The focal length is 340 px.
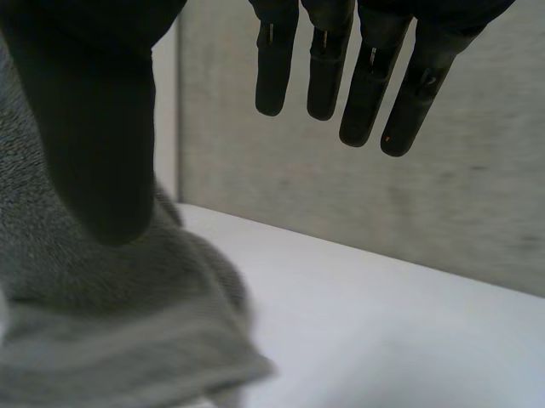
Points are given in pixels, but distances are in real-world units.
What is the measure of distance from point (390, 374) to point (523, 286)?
0.309 meters

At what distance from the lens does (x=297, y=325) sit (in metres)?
0.363

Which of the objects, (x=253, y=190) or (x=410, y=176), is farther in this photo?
(x=253, y=190)

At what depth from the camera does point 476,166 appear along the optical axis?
0.488m

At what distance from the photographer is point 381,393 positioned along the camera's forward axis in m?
0.270

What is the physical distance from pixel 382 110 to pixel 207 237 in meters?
0.387

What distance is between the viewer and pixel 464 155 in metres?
0.496

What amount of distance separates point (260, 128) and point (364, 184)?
26.5cm

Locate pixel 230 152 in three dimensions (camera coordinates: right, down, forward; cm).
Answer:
(-9.3, -11.6, 80.1)

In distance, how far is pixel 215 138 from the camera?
82.5cm

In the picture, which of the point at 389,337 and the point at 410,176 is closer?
the point at 389,337

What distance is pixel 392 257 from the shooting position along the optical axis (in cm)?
58.3

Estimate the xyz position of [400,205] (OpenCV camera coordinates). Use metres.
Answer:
(0.221, 0.007, 0.564)

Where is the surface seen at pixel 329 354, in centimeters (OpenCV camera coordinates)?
(5.8, 14.6, 31.8)

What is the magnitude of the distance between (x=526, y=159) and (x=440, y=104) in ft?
0.456

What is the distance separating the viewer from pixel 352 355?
317 millimetres

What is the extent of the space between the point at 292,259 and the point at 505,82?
0.398 metres

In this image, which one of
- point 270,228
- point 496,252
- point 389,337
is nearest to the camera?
point 389,337

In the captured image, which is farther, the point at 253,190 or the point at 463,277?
the point at 253,190

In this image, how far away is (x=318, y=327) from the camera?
0.363m

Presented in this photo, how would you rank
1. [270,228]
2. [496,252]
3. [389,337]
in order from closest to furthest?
[389,337]
[496,252]
[270,228]

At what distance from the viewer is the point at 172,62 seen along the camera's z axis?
85.7 cm

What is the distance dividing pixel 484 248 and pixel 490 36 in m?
0.302
